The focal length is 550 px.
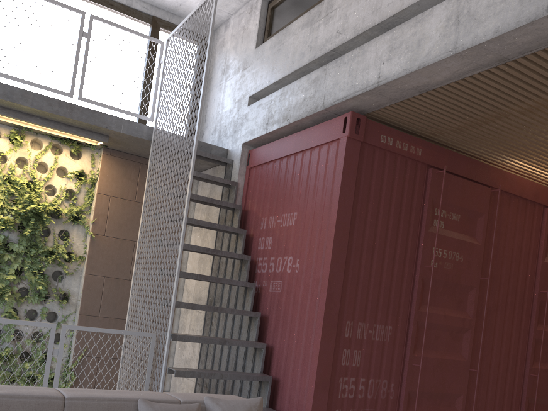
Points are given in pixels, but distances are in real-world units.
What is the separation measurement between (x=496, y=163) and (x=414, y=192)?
1.32 meters

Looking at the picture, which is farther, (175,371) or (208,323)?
(208,323)

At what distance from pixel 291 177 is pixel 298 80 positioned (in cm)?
96

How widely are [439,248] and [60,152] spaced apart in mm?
4686

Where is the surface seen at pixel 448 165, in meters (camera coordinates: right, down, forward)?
(1.75, -0.39, 5.67)

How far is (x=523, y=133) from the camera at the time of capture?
17.0ft

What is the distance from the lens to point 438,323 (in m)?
5.41

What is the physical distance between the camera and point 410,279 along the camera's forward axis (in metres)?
5.32

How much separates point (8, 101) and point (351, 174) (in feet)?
11.5

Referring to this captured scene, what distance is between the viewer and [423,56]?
424cm

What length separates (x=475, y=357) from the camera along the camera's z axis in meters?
5.72

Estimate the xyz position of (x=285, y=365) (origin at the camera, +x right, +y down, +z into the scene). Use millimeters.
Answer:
(110, 1515, 5107)

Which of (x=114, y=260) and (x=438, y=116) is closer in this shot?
(x=438, y=116)

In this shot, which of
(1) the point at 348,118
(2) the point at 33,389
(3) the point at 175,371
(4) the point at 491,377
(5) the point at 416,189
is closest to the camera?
(2) the point at 33,389

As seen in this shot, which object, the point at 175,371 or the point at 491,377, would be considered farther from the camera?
the point at 491,377

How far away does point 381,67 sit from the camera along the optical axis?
465 centimetres

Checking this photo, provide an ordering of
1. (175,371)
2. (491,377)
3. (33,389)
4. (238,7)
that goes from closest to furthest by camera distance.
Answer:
1. (33,389)
2. (175,371)
3. (491,377)
4. (238,7)

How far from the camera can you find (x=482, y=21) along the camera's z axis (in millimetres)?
3827

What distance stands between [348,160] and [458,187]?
4.62 feet

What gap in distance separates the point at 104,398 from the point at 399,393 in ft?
10.9

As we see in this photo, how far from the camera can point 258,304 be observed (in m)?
5.76

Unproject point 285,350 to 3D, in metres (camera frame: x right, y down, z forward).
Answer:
(0.11, 1.38, 5.16)

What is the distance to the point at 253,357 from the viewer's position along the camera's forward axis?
539 centimetres
